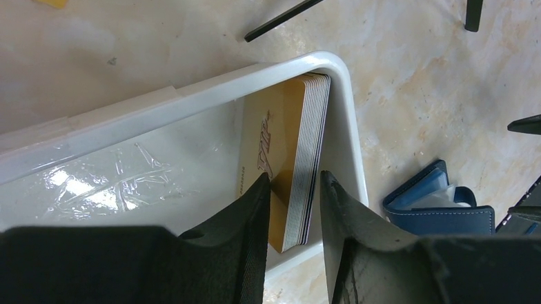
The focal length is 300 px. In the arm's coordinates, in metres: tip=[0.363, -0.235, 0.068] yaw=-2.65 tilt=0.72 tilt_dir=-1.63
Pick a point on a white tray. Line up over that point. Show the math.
White tray: pixel (106, 133)
Where the gripper would land: (297, 178)
Gap right in the picture: about -0.076 m
Gap up in the picture: about 0.034 m
Picture right, in the arm's axes = (cos(yaw), sin(yaw)) = (cos(-2.65), sin(-2.65)) = (-0.882, -0.472)
Picture up, in the arm's axes = (-sin(yaw), cos(yaw)) = (0.472, -0.882)
Move = gap right * picture right + gap up * picture up = -0.076 * (-0.882, -0.472) + 0.034 * (0.472, -0.882) = (0.083, 0.006) m
Target = tip + move = (0.363, -0.235) + (0.083, 0.006) = (0.446, -0.229) m
Distance to move = sqrt(0.083^2 + 0.006^2) = 0.083 m
Lined up to begin with (within 0.02 m)? 0.083 >= 0.02, so no
